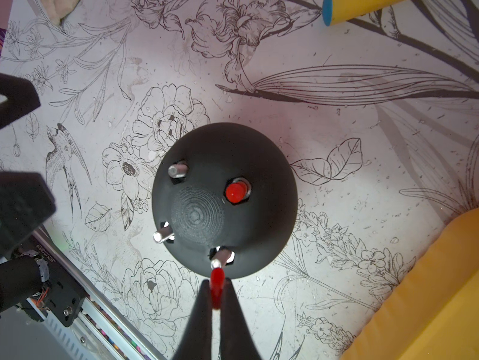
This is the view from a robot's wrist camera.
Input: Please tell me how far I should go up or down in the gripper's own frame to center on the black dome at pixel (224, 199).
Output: up: 2.5 cm
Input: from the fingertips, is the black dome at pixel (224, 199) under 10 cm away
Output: yep
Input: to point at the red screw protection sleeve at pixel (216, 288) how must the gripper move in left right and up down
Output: right: 0.0 cm, up: 0.8 cm
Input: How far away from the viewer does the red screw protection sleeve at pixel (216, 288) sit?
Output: approx. 8.8 cm
